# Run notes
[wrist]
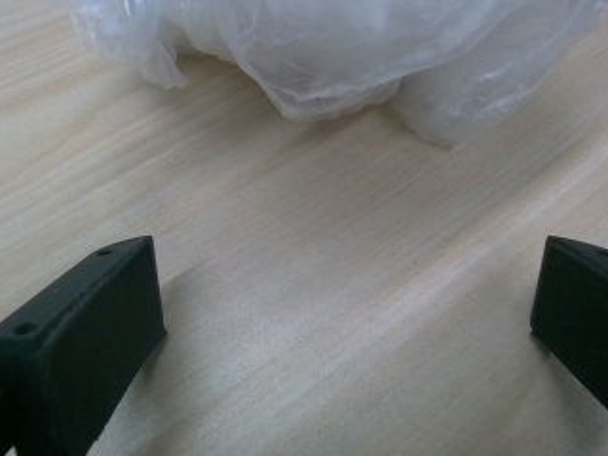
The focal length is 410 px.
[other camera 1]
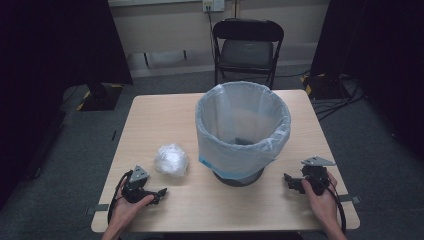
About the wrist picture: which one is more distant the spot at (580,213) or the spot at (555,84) the spot at (555,84)
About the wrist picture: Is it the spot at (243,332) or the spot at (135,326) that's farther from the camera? the spot at (243,332)
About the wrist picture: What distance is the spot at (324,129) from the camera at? 0.136 m
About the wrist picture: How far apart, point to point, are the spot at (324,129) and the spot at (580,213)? 0.082 m
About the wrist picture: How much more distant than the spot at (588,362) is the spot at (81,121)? 0.058 m
